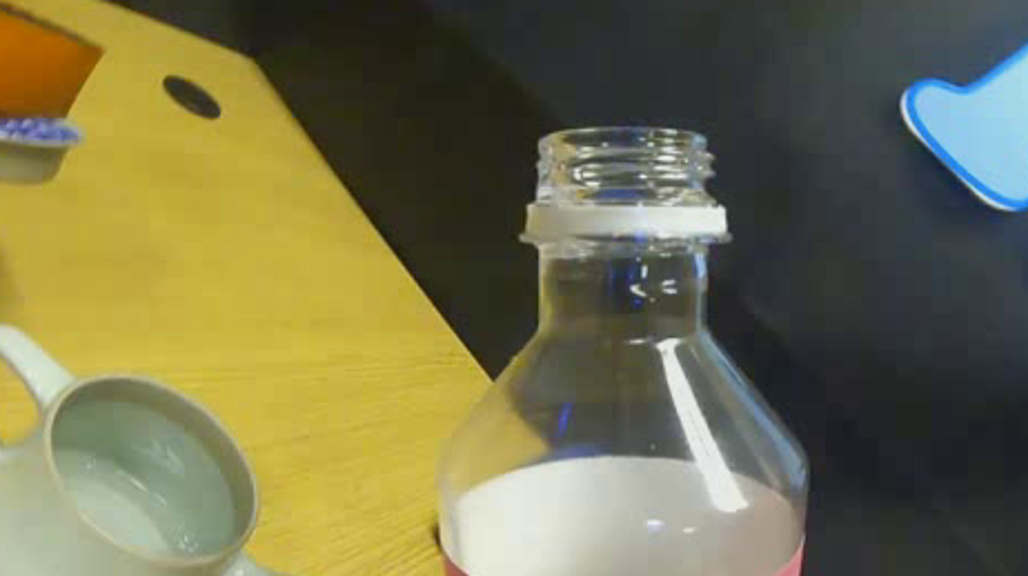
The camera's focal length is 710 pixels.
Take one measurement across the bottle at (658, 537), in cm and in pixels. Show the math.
Real span: about 5.0 cm
Endpoints: (441, 537), (802, 537)
Span in pixels = 802 - 441 = 361 px
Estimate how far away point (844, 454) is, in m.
0.454
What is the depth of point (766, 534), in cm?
9.0
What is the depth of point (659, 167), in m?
0.094
